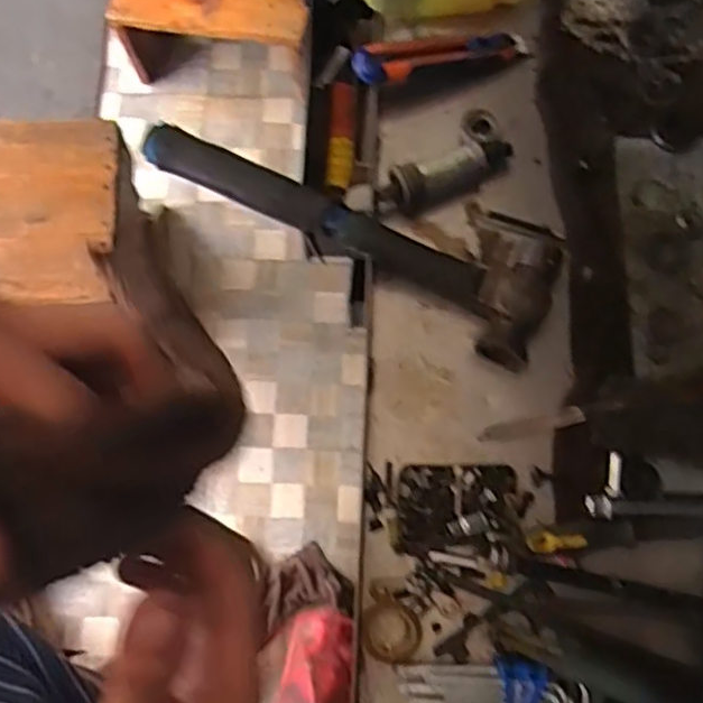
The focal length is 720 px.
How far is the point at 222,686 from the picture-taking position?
0.257 meters

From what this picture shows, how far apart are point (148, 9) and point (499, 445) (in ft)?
4.305

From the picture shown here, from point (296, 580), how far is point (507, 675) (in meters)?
0.913

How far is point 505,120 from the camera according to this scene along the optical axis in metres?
0.625

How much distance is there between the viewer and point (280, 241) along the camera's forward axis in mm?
1578

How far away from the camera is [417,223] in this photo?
1.984 feet

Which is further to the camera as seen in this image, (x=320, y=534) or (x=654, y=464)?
(x=320, y=534)

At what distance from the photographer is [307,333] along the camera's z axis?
1539 mm

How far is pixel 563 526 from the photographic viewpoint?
1.723ft

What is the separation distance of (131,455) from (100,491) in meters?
0.017

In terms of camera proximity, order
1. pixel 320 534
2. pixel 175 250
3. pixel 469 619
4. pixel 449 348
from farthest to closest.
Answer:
pixel 175 250
pixel 320 534
pixel 449 348
pixel 469 619

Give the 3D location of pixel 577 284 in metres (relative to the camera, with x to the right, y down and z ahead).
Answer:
(0.181, -0.054, 0.580)

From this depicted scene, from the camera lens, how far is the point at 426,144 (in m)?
0.630

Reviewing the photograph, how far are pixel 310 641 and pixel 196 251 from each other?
84.3 centimetres

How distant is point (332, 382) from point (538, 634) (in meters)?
1.032

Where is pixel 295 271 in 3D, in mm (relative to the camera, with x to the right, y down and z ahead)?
(-121, -171, 1553)

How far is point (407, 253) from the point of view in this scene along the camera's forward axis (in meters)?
0.573

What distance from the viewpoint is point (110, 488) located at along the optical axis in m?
0.234

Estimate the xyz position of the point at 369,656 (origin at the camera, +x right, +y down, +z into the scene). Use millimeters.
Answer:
(13, 217, 509)

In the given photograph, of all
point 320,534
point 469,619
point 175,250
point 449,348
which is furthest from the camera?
point 175,250

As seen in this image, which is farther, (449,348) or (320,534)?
(320,534)

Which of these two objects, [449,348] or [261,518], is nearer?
[449,348]

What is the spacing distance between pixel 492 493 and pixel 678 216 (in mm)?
273
